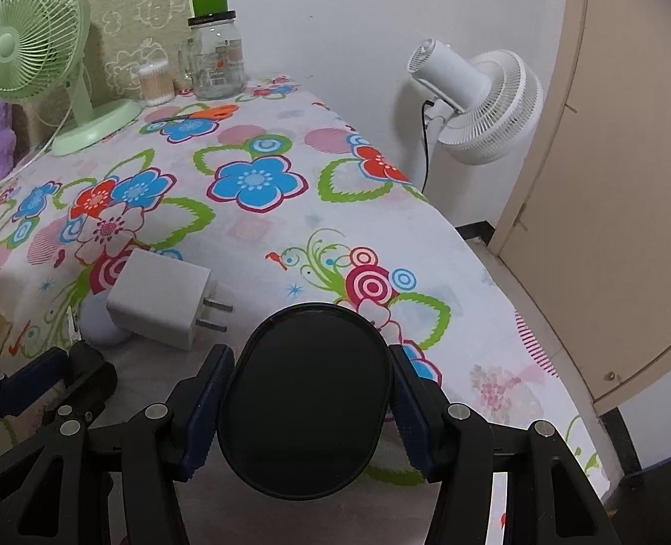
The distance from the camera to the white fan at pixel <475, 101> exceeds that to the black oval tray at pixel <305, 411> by 40.2 cm.
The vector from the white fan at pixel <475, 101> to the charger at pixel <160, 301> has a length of 62.6 cm.
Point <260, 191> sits 22.9 cm from the camera.
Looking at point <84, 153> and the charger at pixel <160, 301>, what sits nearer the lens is the charger at pixel <160, 301>.
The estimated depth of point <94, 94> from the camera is 37.3 cm.
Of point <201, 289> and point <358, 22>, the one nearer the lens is point <201, 289>.
